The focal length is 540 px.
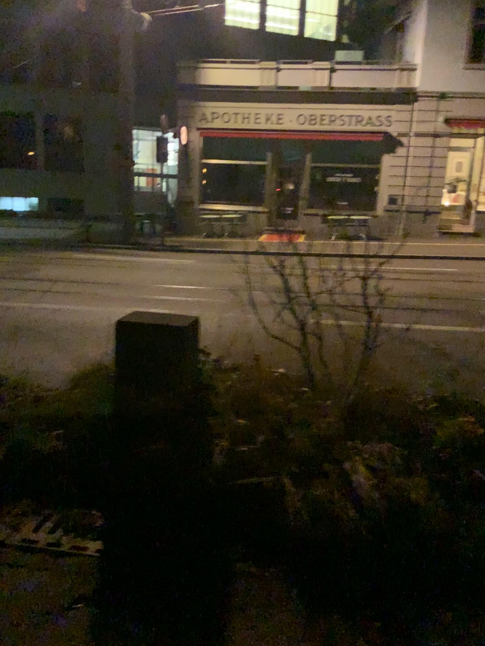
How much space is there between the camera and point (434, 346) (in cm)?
299

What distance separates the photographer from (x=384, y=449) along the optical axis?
257 cm

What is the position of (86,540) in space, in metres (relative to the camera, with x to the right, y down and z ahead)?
(-0.66, 0.95, 2.27)

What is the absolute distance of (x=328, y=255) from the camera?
266cm

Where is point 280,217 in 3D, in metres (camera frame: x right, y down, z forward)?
(0.22, -0.56, 3.05)

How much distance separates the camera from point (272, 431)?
2777 mm

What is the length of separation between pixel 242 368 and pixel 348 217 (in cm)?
106

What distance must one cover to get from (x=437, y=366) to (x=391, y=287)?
0.52m

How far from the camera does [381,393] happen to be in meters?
2.98

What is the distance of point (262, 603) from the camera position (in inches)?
78.0

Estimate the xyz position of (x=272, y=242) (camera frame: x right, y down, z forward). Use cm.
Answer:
(15, -36, 264)

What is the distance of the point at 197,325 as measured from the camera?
3.01 metres

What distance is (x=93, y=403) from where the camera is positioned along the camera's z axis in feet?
9.83

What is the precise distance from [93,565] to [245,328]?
1.39 metres

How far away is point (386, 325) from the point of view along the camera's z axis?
297cm
